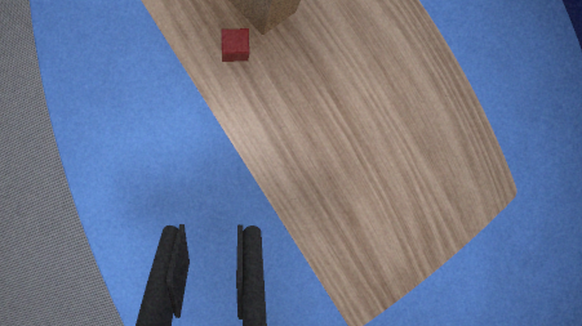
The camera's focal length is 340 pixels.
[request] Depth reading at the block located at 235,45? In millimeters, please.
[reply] Around 245mm.
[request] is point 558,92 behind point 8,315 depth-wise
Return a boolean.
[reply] False
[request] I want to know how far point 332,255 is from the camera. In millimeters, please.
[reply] Around 274mm.
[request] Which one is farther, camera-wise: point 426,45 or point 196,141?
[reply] Point 426,45.
